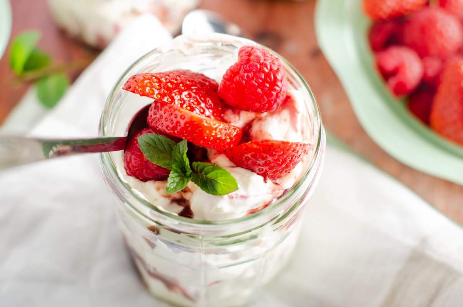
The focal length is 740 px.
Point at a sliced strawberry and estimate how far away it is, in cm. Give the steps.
Location: (180, 90)
Edges: (129, 78), (226, 106)
Span in the image = sqrt((226 - 129)**2 + (106 - 78)**2) = 101 px
Real span ~ 3.6 cm
Depth = focal length * real span / span in the image = 740 * 3.6 / 101 = 26.4 cm
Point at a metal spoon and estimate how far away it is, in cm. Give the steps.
Location: (208, 23)
Edges: (183, 20), (240, 29)
Span in the image = sqrt((240 - 183)**2 + (29 - 20)**2) = 58 px
Real span ~ 3.0 cm
Depth = focal length * real span / span in the image = 740 * 3.0 / 58 = 38.3 cm
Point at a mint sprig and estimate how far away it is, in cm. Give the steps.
Location: (183, 166)
Edges: (137, 139), (232, 191)
Span in the image = sqrt((232 - 137)**2 + (191 - 139)**2) = 108 px
Real span ~ 3.7 cm
Depth = focal length * real span / span in the image = 740 * 3.7 / 108 = 25.4 cm
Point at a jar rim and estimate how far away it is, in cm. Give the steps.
Location: (208, 223)
Edges: (100, 160), (322, 155)
Span in the image = sqrt((322 - 100)**2 + (160 - 155)**2) = 222 px
Real span ~ 7.9 cm
Depth = focal length * real span / span in the image = 740 * 7.9 / 222 = 26.3 cm
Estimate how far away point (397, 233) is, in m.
0.324
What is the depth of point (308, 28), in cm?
42.5
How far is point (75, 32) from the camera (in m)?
0.412
